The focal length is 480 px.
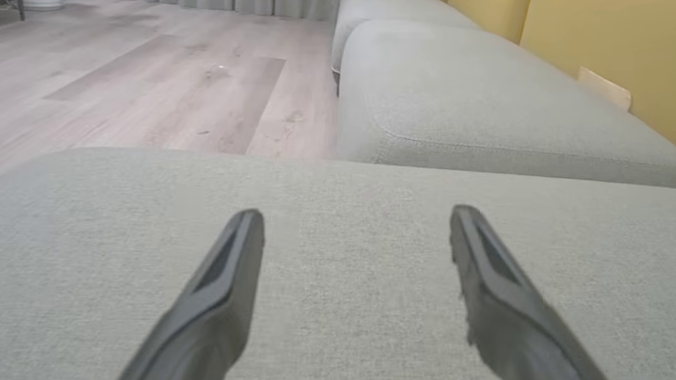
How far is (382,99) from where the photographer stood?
2.741 feet

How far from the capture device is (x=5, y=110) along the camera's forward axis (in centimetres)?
151.4

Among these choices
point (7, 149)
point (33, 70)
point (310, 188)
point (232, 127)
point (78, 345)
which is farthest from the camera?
point (33, 70)

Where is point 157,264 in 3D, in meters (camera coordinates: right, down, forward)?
(-0.122, 0.050, 0.328)

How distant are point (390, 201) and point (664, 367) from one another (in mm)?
233

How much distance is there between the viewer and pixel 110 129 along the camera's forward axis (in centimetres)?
146.0

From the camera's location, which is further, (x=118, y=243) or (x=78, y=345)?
(x=118, y=243)

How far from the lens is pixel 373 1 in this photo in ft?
7.16

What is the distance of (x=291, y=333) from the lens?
281 millimetres

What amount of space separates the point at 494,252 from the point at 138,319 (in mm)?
251

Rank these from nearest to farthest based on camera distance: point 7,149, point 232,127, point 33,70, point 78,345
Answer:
point 78,345 → point 7,149 → point 232,127 → point 33,70

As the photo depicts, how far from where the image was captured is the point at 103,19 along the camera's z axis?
294.8 centimetres

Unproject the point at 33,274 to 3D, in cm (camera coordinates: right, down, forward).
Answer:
(-19.8, 5.5, 31.6)

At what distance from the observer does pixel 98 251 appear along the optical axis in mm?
339

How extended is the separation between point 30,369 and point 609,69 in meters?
1.22

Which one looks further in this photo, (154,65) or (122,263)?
(154,65)

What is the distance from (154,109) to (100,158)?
4.085ft

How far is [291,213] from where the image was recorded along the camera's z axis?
15.67 inches

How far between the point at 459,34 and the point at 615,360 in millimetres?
1278

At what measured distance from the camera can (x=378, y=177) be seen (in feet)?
1.60

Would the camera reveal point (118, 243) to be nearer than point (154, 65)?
Yes

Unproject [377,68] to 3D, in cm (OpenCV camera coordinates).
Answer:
(8.6, -26.3, 103.2)

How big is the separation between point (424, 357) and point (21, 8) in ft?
10.62
